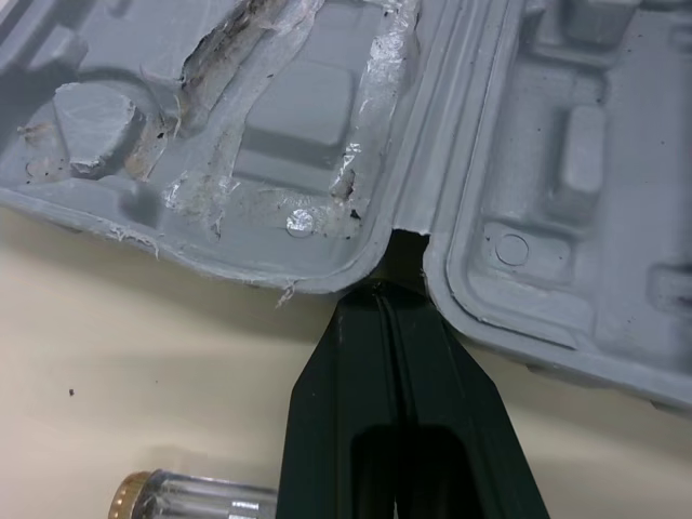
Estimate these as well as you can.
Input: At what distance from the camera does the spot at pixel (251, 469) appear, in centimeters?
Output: 9.5
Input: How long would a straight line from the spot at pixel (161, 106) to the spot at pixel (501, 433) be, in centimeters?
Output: 10.6
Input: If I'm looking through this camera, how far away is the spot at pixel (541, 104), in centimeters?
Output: 11.2
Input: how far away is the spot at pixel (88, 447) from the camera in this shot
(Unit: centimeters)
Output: 10.3
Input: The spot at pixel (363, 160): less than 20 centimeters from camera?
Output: yes
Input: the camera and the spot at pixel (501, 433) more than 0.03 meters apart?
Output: yes
